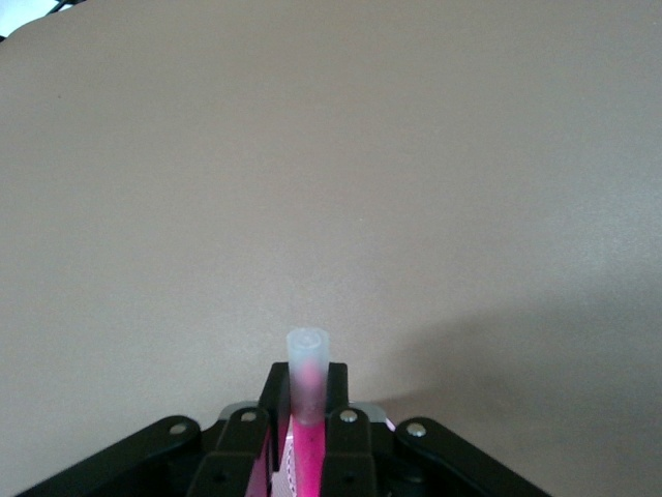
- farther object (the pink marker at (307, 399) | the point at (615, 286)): The point at (615, 286)
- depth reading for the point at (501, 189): 274 millimeters
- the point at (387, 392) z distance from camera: 266 millimeters
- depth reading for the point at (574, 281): 254 millimeters
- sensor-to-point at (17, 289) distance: 344 millimeters
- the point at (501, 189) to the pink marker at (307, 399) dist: 204 millimeters
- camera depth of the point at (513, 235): 267 millimeters
